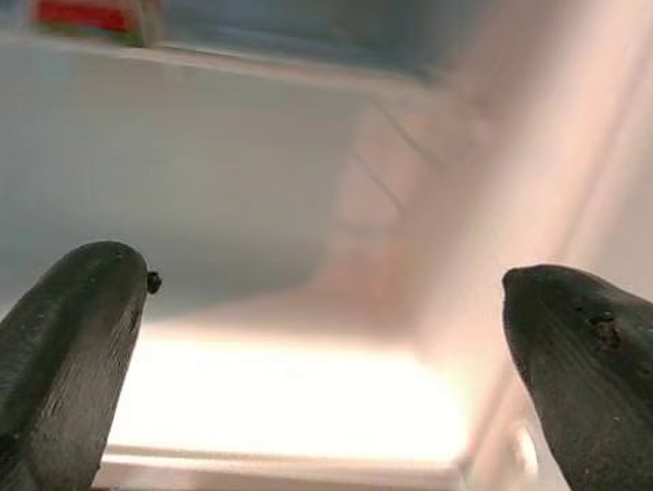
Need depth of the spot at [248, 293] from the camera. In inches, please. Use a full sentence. Seen from the camera, the spot at [248, 293] lies at a depth of 16.5 inches.
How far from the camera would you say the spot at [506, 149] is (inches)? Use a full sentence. The range from the camera to the spot at [506, 149] is 12.7 inches.
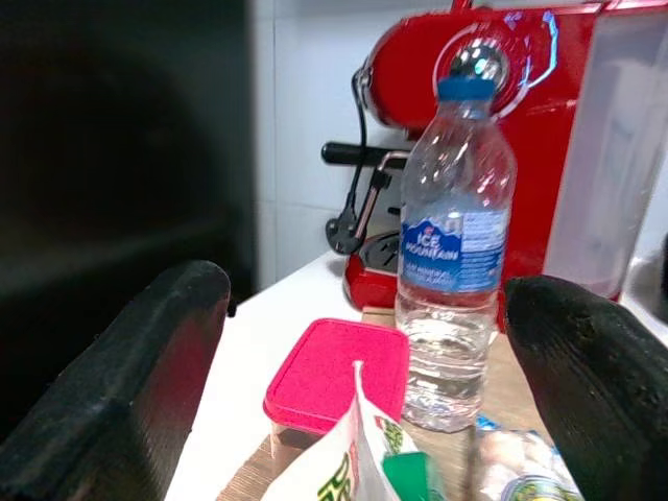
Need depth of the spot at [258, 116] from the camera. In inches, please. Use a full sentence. Seen from the camera, the spot at [258, 116] lies at a depth of 25.5 inches.
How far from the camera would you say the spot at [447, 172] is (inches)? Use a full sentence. The range from the camera to the spot at [447, 172] is 8.7 inches.
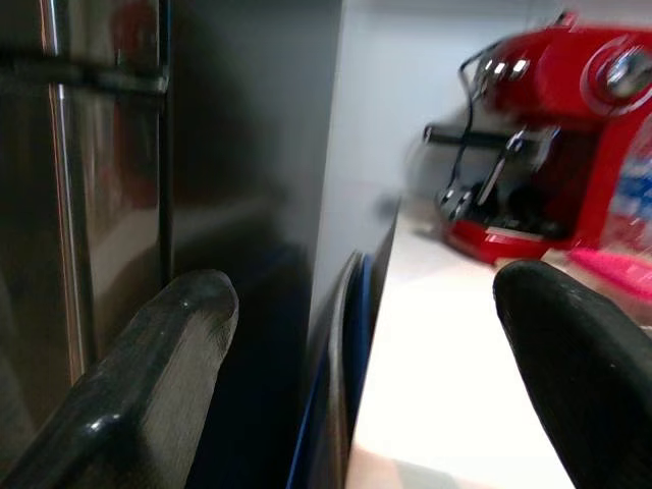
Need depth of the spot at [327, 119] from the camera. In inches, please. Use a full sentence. Seen from the camera, the spot at [327, 119] lies at a depth of 26.4 inches.
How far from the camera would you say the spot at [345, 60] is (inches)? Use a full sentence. The range from the camera to the spot at [345, 60] is 26.8 inches.
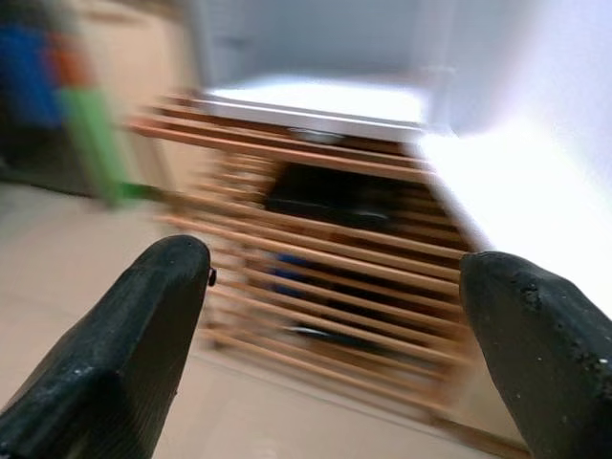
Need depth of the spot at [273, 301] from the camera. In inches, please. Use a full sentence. Seen from the camera, the spot at [273, 301] lies at a depth of 34.8 inches.
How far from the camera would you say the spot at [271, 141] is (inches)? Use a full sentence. The range from the camera to the spot at [271, 141] is 22.3 inches.
